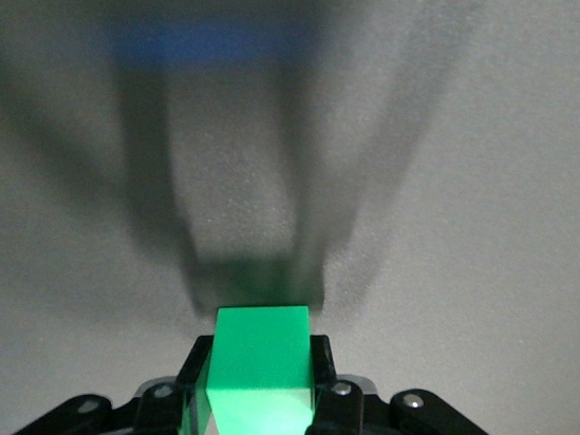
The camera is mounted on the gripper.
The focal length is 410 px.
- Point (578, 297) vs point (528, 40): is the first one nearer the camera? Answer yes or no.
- No.
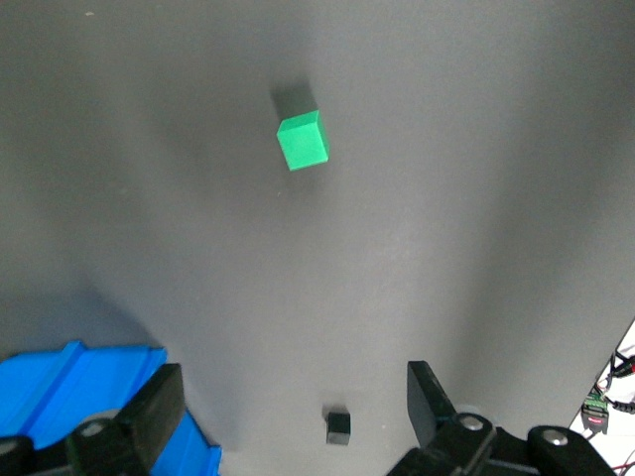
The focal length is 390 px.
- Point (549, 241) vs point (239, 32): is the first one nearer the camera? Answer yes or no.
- No.
